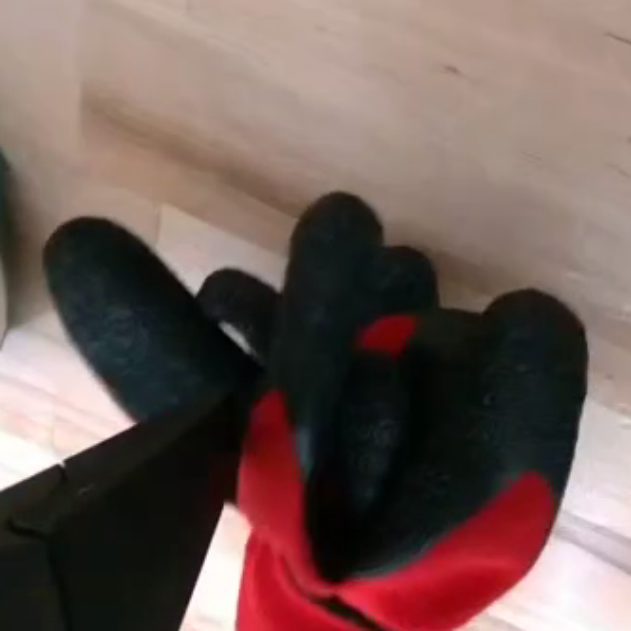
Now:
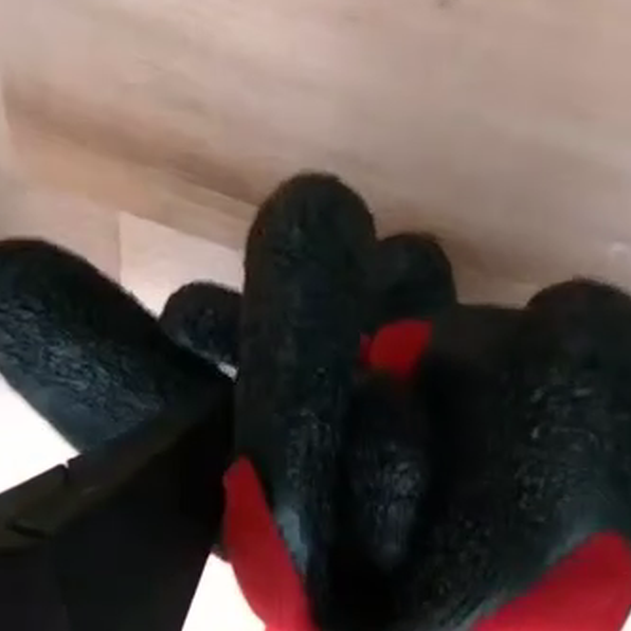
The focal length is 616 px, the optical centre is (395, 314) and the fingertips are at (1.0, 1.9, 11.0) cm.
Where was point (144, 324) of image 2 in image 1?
[184, 298]
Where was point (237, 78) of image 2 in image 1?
[279, 108]
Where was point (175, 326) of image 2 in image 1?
[209, 302]
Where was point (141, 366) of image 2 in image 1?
[177, 331]
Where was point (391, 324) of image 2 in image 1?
[384, 317]
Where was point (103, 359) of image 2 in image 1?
[148, 321]
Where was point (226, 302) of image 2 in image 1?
[251, 287]
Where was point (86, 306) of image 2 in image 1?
[142, 277]
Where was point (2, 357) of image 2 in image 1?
[69, 311]
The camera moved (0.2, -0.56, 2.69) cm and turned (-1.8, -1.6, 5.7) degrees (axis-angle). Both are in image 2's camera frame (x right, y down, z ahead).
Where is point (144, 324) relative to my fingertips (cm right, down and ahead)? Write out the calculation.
Match in image 1: (184, 298)
Lens distortion: small
Without the rotation = (184, 298) rotated by (1.8, 1.6, -5.7) degrees = (201, 299)
Parallax in x = 201 − 144 = 57 px
Pixels from centre = 201 − 395 = -194 px
Depth = (focal length × move right − pixels from centre × move ahead) ÷ parallax = (616 × 0.2 − (-194) × 2.69) ÷ 57 = (123.2 − (-521.86)) ÷ 57 = 645.06 ÷ 57 = 11.3 cm
Right of the camera = (x − centre x) × depth ÷ focal length = (144 − 395) × 11.3 ÷ 616 = -4.6 cm
Down from the camera = (y − centre y) × depth ÷ focal length = (324 − 314) × 11.3 ÷ 616 = 0.2 cm
Offset = (right, down, depth) − fingertips = (-4.6, 0.2, 11.3) − (1.0, 1.9, 11.0) = (-5.6, -1.7, 0.3) cm
Between the fingers? no
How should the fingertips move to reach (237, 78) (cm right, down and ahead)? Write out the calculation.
Match in image 1: (279, 108)
Lens distortion: small
Without the rotation = (279, 108) rotated by (1.8, 1.6, -5.7) degrees = (275, 99)
Parallax in x = 275 − 237 = 38 px
Pixels from centre = 275 − 395 = -120 px
Depth = (focal length × move right − pixels from centre × move ahead) ÷ parallax = (616 × 0.2 − (-120) × 2.69) ÷ 38 = (123.2 − (-322.8)) ÷ 38 = 446 ÷ 38 = 11.7 cm
Right of the camera = (x − centre x) × depth ÷ focal length = (237 − 395) × 11.7 ÷ 616 = -3.0 cm
Down from the camera = (y − centre y) × depth ÷ focal length = (78 − 314) × 11.7 ÷ 616 = -4.5 cm
Offset = (right, down, depth) − fingertips = (-3.0, -4.5, 11.7) − (1.0, 1.9, 11.0) = (-4.0, -6.4, 0.7) cm
Between the fingers? no
